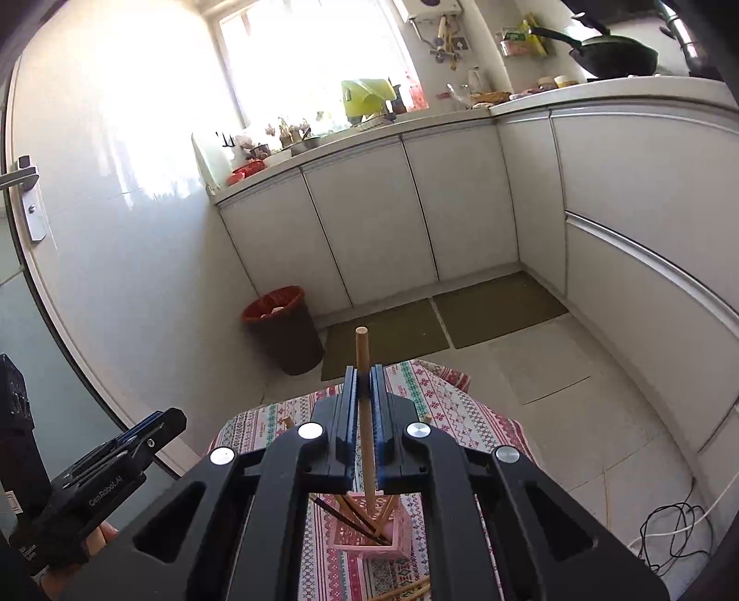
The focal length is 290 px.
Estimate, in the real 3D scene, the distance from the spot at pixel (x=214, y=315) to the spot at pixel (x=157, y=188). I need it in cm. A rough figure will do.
50 cm
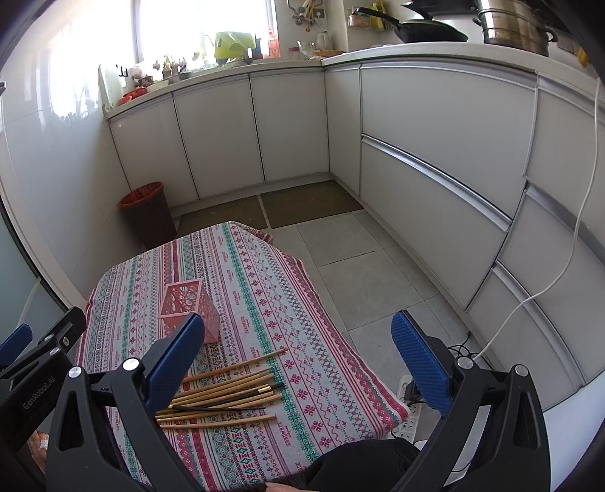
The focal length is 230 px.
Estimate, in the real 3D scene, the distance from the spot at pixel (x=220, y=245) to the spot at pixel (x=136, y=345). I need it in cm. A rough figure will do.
35 cm
